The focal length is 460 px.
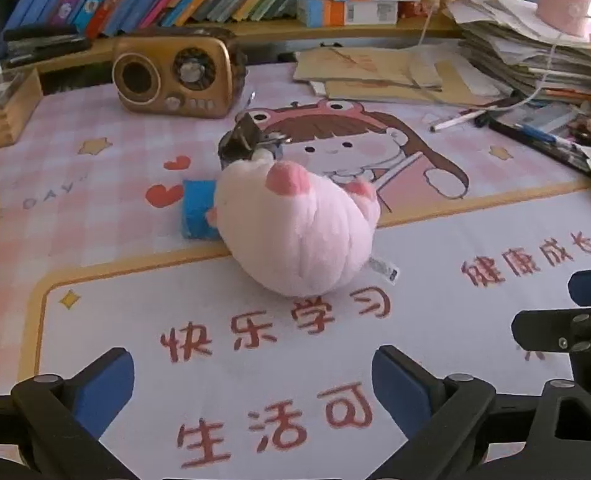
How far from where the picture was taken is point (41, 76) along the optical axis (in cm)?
54.2

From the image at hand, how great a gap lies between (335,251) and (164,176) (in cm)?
19.9

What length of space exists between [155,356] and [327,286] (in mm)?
101

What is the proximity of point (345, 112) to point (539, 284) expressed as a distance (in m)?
0.277

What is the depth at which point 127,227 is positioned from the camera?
0.325 m

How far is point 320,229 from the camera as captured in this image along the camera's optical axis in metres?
0.232

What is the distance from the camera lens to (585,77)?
50.5cm

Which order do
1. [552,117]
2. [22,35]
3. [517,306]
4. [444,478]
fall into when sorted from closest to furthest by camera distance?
[444,478] < [517,306] < [552,117] < [22,35]

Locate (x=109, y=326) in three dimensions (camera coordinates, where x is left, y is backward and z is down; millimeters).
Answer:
(109, -255, 51)

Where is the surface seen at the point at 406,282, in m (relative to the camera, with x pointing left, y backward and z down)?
(-0.071, -0.289, 0.027)

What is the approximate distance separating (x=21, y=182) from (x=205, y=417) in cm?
29.8

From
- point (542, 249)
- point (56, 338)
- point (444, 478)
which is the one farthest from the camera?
point (542, 249)

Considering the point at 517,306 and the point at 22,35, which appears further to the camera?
the point at 22,35

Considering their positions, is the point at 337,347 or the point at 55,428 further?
the point at 337,347

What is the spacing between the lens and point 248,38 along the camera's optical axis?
59.7cm

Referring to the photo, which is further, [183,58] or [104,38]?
[104,38]

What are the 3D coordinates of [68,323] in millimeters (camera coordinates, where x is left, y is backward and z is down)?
(137, -255, 51)

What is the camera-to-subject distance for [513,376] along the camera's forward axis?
0.234m

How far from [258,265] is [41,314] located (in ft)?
0.468

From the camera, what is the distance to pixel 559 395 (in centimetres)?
8.3

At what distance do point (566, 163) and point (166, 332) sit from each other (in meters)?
0.411

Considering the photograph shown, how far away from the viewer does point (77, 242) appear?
12.23 inches

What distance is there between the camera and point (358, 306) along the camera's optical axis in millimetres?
274
